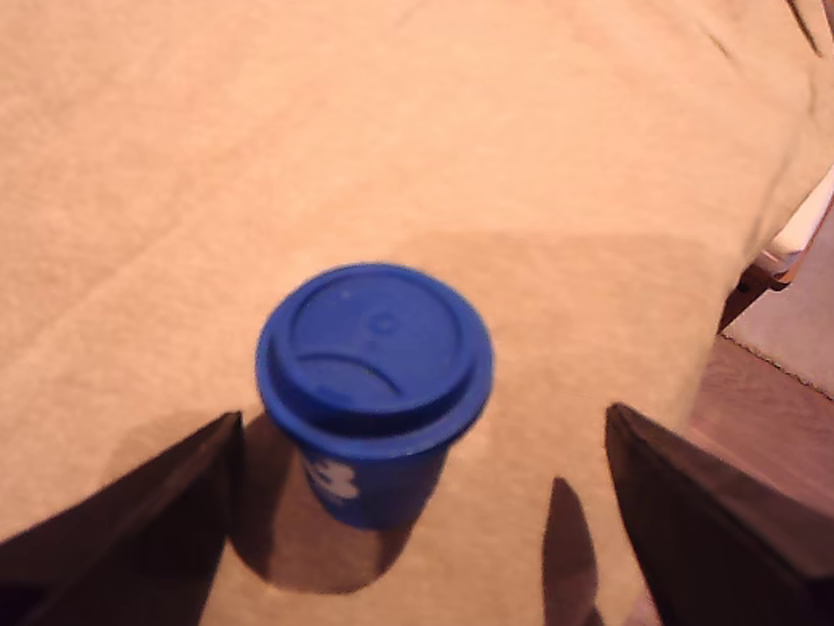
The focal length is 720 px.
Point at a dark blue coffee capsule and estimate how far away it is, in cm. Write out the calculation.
Pixel: (375, 385)
Opposite edges: (264, 324), (455, 441)
Apparent span = sqrt((455 - 264)**2 + (441 - 324)**2) = 224 px
Physical span ~ 3.3 cm
Depth = focal length * physical span / apparent span = 720 * 3.3 / 224 = 10.6 cm
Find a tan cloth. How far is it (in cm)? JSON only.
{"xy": [277, 90], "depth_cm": 19.1}
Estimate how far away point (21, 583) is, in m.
0.071
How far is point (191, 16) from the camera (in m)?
0.202
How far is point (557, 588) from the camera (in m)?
0.131
